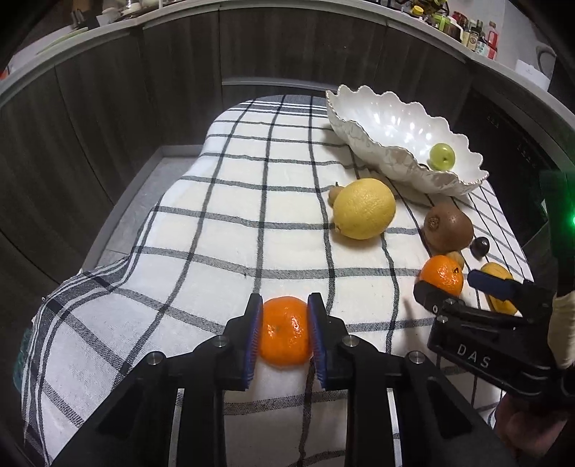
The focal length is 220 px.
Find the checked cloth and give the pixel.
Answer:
(234, 222)

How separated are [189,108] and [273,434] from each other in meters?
1.09

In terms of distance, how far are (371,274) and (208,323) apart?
144 mm

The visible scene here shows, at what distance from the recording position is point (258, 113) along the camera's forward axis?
35.8 centimetres

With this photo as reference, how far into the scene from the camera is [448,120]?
649mm

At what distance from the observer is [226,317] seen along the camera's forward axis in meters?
0.16

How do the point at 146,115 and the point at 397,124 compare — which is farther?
the point at 146,115

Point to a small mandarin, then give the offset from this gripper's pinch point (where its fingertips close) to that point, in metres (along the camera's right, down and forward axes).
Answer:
(284, 332), offset (0.000, 0.012, -0.020)

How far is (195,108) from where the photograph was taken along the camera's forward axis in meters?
0.79

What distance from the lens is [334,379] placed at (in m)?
0.07

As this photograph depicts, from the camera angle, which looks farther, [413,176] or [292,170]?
[292,170]

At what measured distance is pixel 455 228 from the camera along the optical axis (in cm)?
17.8

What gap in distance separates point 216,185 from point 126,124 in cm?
84.6

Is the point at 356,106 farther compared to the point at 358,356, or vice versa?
the point at 356,106

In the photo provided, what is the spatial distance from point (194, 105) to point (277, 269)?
0.95 meters

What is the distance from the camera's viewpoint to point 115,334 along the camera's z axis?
0.12 m

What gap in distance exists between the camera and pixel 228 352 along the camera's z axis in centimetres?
7.4

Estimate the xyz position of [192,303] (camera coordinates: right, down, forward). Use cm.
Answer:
(-7.2, 4.6, 15.7)

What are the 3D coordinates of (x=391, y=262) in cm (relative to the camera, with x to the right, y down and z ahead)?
(10.4, 1.8, 19.8)
